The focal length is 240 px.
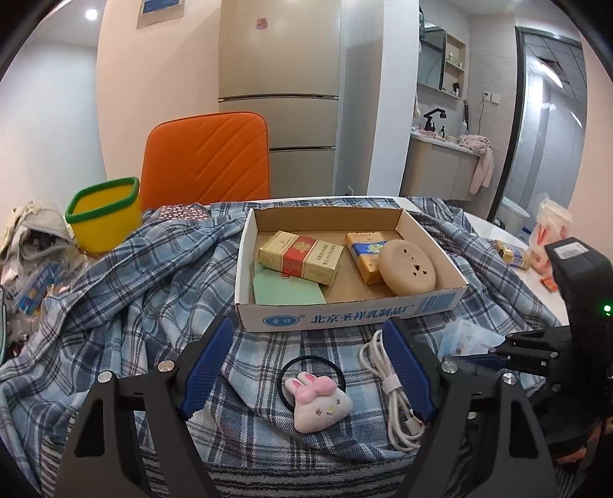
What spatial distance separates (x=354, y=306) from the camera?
197mm

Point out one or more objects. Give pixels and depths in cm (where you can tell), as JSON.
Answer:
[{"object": "orange chair", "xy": [207, 157], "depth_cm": 47.9}, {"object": "round beige sponge", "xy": [407, 268], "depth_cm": 25.1}, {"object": "black hair tie", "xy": [320, 398]}, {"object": "coiled white cable", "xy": [391, 380]}, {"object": "shallow cardboard box", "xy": [345, 312], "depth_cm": 20.1}]

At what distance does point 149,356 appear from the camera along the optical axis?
16.7cm

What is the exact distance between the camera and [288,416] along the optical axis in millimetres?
140

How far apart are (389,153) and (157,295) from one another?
1.291m

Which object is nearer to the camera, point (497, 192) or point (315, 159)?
point (315, 159)

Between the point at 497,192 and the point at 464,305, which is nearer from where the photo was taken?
the point at 464,305

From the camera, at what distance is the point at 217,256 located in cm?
28.7

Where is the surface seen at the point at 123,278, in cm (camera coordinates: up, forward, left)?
(-2.5, 19.6, 19.4)

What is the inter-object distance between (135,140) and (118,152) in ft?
0.511

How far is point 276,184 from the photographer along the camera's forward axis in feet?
3.429

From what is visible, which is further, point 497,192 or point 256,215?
point 497,192

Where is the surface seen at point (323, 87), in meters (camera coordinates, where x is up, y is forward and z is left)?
(0.724, 0.825, -0.079)

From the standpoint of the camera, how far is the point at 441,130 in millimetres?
1501

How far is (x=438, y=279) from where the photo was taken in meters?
0.266

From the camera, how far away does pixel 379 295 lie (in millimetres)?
256

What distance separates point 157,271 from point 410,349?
25.0 centimetres

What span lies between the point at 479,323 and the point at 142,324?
37.3 cm
